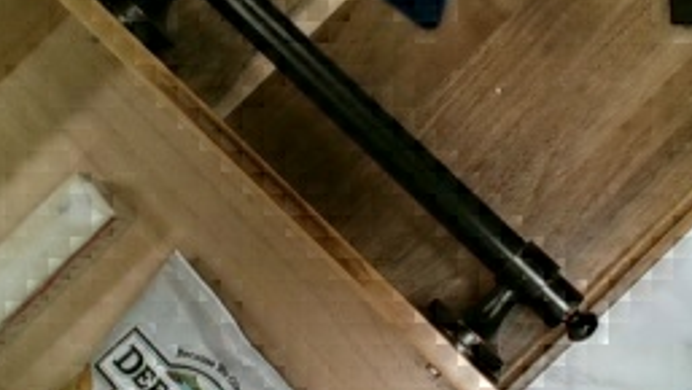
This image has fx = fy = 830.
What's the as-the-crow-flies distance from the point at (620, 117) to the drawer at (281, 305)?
~20.9 centimetres.

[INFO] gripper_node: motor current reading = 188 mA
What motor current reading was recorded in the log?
The recorded motor current reading was 188 mA.

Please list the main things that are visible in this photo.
The photo shows wooden surfaces, a dark bar on mounts, a pale package with printed lettering, a whitish block-like object and part of a blue item.

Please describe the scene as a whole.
The view looks down at brown wooden surfaces, with a dark, glossy bar running diagonally across them on mounts. A pale package with dark printing and a whitish block-like object lie on the left side, beyond a wooden edge. Part of a blue item is visible at the top, and a pale area fills the lower right corner.

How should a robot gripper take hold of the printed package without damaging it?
It should pinch the package gently and lift it slowly, so that the packaging is neither torn nor crushed.

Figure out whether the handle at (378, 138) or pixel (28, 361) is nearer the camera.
The handle at (378, 138).

